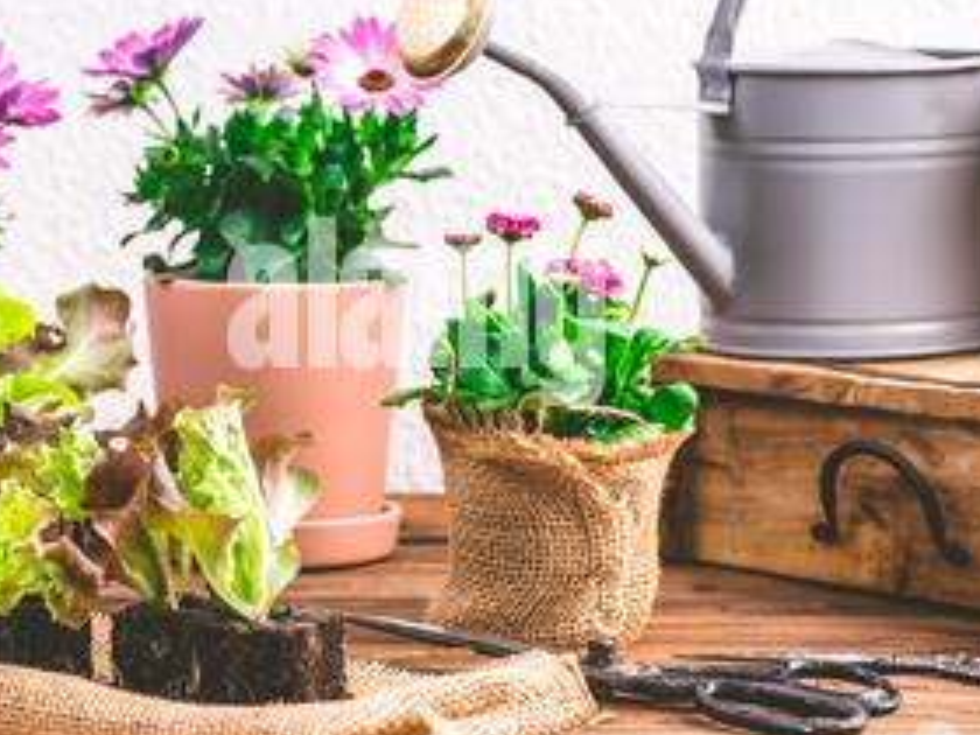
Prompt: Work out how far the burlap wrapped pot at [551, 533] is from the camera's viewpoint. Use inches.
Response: ~71.9 in.

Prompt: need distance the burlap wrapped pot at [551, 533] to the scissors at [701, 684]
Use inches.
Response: ~4.7 in.

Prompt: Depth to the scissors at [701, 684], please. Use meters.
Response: ~1.750 m.

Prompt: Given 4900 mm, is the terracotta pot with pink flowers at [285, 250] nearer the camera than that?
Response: Yes.

